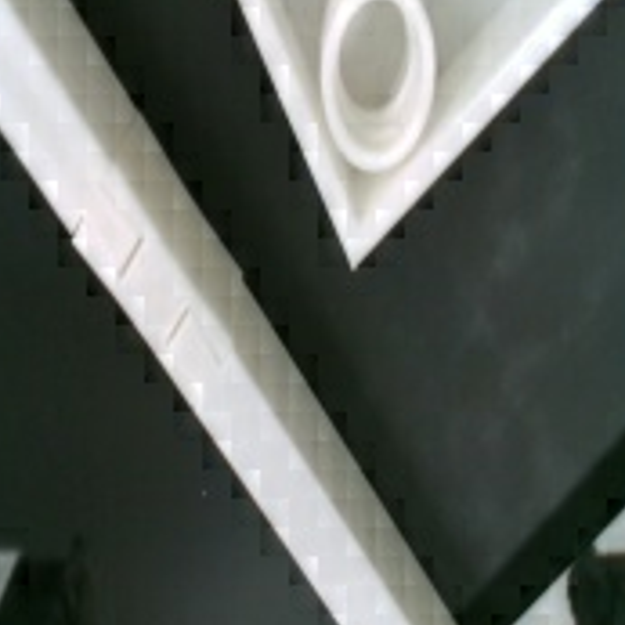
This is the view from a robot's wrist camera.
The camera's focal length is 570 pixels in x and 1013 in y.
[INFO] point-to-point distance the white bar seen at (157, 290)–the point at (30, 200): 60 mm.
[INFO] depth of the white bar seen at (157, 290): 184 mm.
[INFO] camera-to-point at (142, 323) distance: 186 mm.
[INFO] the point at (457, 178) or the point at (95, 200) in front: The point at (95, 200).
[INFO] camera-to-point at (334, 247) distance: 211 mm.
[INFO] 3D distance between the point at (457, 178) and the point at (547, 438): 76 mm.
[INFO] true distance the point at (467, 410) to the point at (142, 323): 127 mm.
